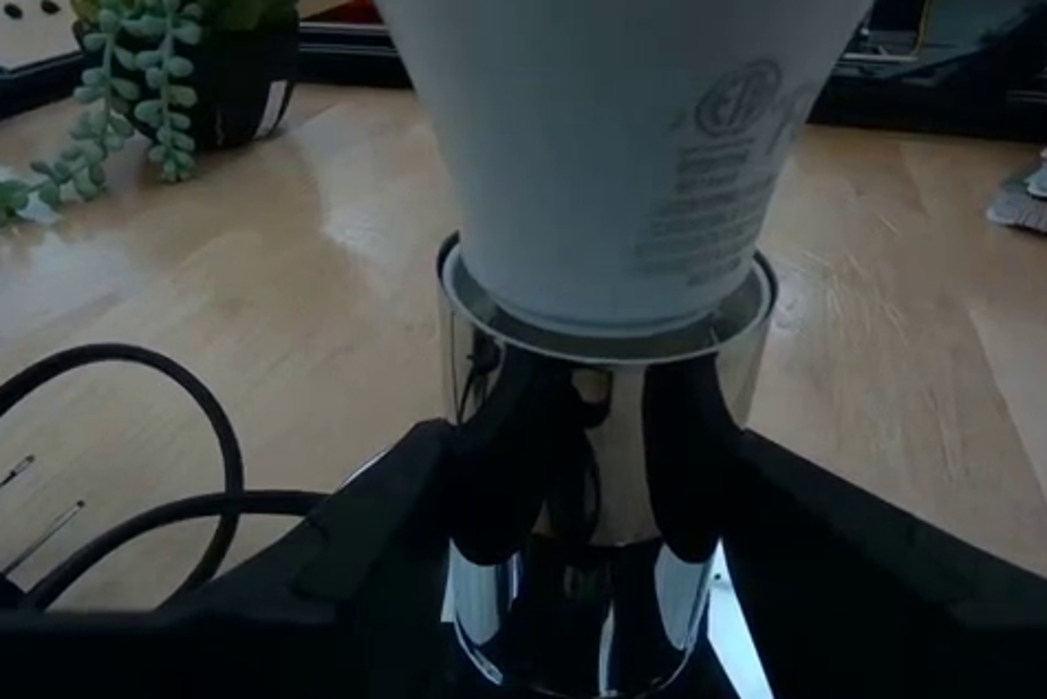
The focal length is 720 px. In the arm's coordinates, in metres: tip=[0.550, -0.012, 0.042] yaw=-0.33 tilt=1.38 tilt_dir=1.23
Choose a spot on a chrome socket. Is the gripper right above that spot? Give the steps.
Chrome socket: pixel (600, 481)
Going straight down, the gripper lands at: (565, 631)
Offset right in the image: about 0.000 m
Offset up in the image: about -0.019 m (measured parallel to the ground, though from here the point appears above the landing spot)
Image right, in the arm's axes = (cos(yaw), sin(yaw)) = (cos(-0.33), sin(-0.33)) = (0.946, -0.324)
Image up, in the arm's axes = (-sin(yaw), cos(yaw)) = (0.324, 0.946)
Move = offset right * image right + offset up * image up = 0.000 * (0.946, -0.324) + (-0.019) * (0.324, 0.946) = (-0.006, -0.018) m
Goal = tip + move = (0.550, -0.012) + (-0.006, -0.018) = (0.544, -0.030) m
Distance to move = sqrt((-0.006)^2 + (-0.018)^2) = 0.019 m
Lined up (within 0.02 m)? 0.019 < 0.02, so yes
